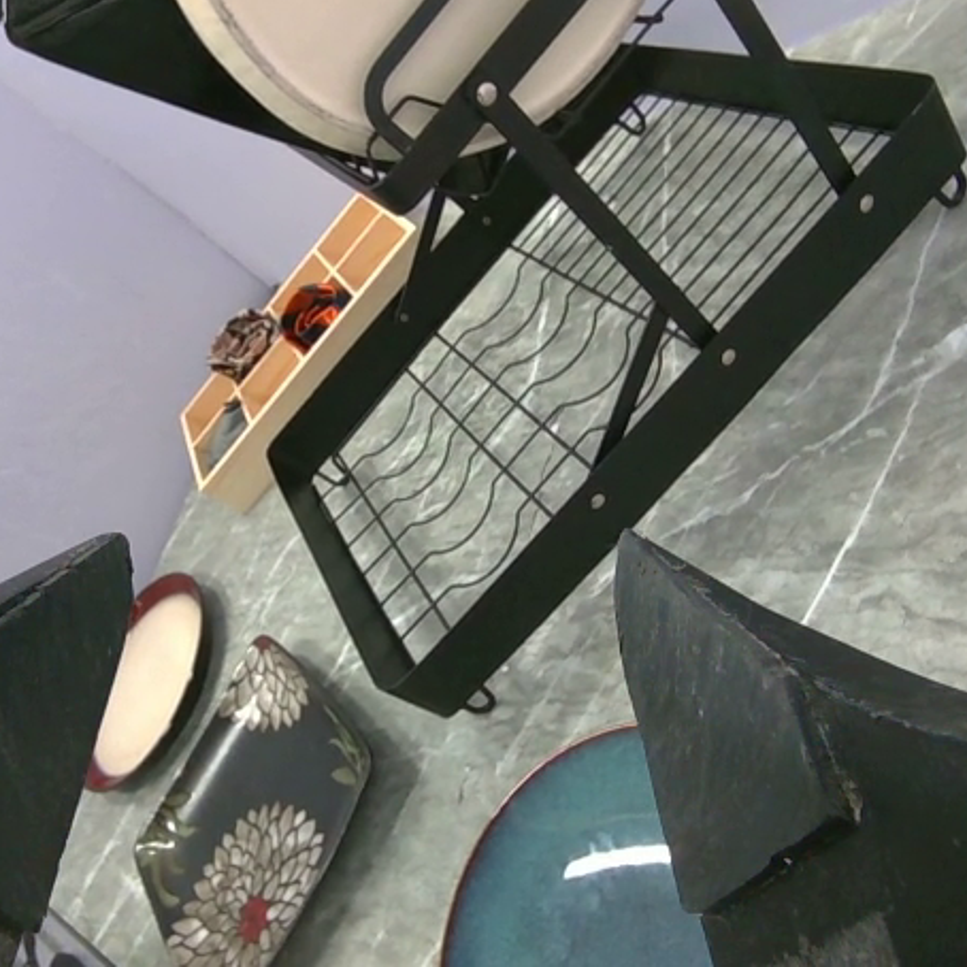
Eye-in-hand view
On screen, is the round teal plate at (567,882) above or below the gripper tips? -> below
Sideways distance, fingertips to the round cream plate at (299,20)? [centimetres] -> left: 3.1 cm
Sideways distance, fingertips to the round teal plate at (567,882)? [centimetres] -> right: 8.3 cm
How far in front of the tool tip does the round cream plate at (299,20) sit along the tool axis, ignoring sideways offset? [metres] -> 0.224 m
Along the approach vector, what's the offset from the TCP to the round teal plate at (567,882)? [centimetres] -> 1.1 cm
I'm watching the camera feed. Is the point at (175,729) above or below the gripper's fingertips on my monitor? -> below
